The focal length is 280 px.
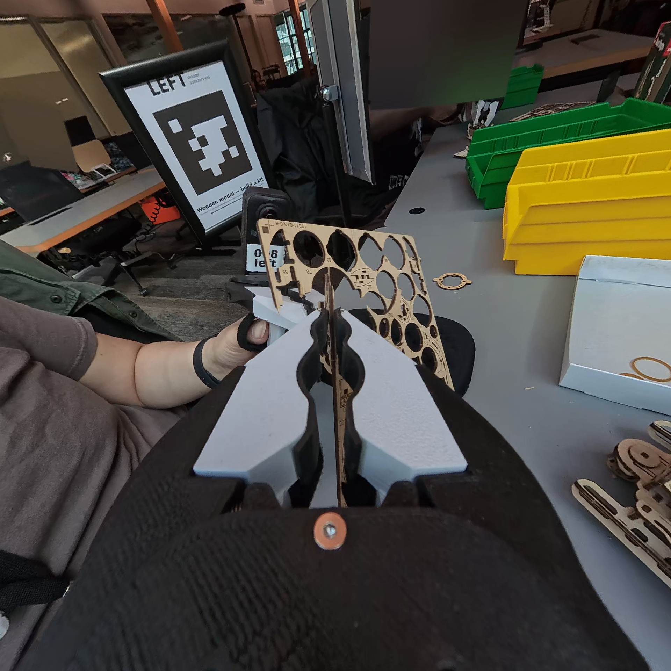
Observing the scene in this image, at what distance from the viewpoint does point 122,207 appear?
1.60 meters

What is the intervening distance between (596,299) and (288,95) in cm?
127.9

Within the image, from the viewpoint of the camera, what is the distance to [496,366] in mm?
300

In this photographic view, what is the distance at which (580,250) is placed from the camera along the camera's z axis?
339mm

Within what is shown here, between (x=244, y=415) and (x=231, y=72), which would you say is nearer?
(x=244, y=415)

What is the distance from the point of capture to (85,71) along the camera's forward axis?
4.52 metres

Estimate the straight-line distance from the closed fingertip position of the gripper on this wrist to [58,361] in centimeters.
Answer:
35.2

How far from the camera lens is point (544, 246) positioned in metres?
0.35

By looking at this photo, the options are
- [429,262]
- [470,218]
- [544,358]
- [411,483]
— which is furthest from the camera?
[470,218]

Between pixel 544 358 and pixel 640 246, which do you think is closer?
pixel 544 358

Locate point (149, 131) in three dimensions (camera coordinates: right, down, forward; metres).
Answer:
(-0.352, -0.386, 0.533)

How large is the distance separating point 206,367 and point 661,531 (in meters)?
0.39

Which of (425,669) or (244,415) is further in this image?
(244,415)

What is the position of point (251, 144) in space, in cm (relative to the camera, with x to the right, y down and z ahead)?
(-19.7, -44.6, 65.8)

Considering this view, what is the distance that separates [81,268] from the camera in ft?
8.97

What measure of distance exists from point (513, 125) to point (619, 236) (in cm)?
46.9

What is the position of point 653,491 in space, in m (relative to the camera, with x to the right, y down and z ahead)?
(0.199, 0.098, 0.176)

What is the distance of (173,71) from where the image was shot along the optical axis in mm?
519

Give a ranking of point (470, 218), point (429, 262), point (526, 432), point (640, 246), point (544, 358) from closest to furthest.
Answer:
point (526, 432), point (544, 358), point (640, 246), point (429, 262), point (470, 218)

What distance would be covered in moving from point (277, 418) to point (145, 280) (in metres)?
3.02

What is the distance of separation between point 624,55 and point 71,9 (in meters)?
6.96

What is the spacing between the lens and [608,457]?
211 mm

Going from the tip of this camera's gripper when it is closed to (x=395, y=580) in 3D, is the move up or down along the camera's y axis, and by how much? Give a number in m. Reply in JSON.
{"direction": "down", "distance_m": 0.052}

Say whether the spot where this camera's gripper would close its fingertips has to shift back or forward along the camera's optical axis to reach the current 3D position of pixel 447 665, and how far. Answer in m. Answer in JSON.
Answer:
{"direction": "back", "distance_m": 0.116}

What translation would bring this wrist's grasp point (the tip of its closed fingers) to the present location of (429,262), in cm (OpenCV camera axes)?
(15.6, -10.7, 31.1)

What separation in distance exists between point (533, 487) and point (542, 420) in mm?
241

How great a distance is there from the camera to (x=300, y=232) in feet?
0.55
